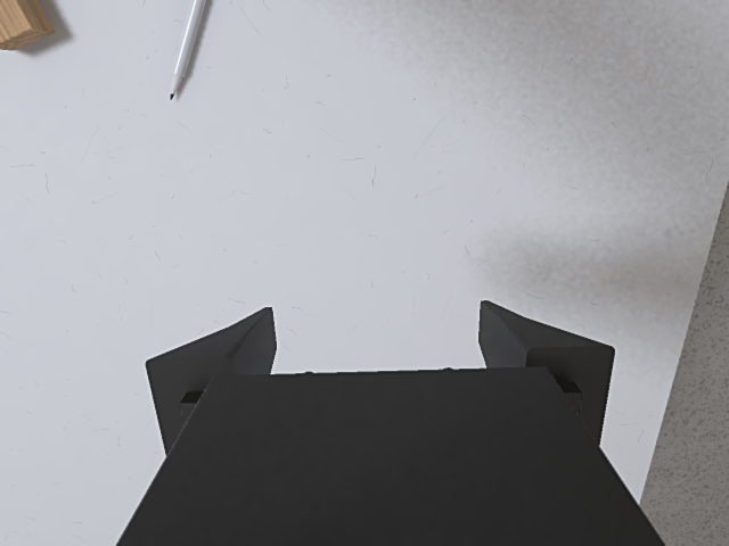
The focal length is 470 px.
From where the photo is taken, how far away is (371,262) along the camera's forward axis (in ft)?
1.240

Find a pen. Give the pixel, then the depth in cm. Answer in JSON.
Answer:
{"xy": [186, 43], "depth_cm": 31.1}

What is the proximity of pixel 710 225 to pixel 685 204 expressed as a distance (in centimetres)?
2.9

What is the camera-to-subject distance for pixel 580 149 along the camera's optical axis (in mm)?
343

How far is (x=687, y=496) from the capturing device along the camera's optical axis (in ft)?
4.614

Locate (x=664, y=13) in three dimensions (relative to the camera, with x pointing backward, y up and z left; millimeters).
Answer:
(-309, 172, -198)

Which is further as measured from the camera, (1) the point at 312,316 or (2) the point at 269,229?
(1) the point at 312,316

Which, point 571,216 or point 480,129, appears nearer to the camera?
point 480,129

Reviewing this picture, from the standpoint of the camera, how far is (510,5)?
12.13 inches

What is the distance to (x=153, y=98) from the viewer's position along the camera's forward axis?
0.332m

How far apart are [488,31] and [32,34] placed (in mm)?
299

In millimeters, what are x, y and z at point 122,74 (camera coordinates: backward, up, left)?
(-326, 138, 169)

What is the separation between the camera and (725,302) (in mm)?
1161

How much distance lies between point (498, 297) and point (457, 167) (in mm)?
115

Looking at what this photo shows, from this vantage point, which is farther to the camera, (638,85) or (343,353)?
(343,353)

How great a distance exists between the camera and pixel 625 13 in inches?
12.17

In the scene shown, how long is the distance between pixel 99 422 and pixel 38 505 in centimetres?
13.8

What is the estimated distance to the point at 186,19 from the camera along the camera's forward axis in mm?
307
